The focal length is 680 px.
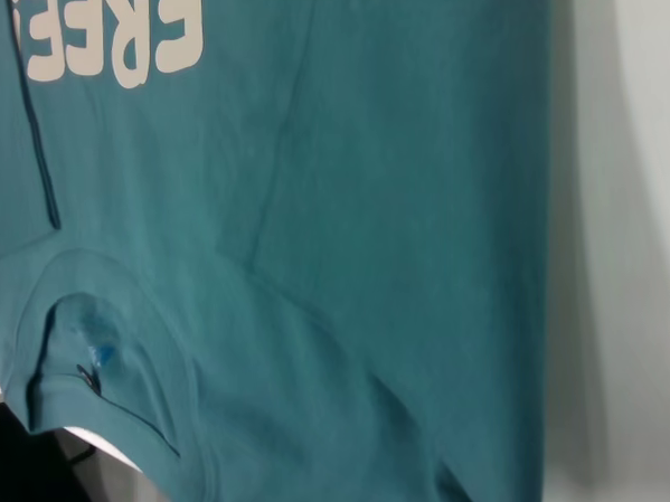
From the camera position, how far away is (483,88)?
19.8 cm

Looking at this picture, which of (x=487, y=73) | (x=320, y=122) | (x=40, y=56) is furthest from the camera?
(x=40, y=56)

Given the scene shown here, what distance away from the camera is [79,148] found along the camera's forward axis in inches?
14.03

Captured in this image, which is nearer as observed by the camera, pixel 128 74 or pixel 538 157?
pixel 538 157

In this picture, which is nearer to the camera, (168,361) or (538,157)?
(538,157)

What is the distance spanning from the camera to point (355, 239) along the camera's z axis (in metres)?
0.24

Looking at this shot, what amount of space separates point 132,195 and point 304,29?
5.23 inches

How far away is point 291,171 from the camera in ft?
0.83

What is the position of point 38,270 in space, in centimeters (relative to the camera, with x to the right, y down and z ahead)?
(-17.6, 1.1, 40.7)

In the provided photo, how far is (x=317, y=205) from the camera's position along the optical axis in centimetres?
24.7

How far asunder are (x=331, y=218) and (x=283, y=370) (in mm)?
67

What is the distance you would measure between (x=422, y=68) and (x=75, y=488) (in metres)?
0.76

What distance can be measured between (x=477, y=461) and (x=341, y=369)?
58 millimetres

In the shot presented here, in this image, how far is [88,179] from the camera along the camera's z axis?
0.35 m

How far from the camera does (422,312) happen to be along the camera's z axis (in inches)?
8.86

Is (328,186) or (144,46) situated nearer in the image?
(328,186)

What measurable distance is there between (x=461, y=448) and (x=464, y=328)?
0.04 meters

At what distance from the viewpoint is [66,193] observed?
0.37 metres

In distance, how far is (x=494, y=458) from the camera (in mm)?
217

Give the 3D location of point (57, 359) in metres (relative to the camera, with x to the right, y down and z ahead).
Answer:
(-0.165, 0.064, 0.407)

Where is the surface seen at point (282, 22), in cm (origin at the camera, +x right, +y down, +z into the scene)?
(-1.9, -8.2, 24.6)

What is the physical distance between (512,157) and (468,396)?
0.255ft

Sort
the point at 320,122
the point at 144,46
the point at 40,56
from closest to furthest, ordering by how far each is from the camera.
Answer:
1. the point at 320,122
2. the point at 144,46
3. the point at 40,56
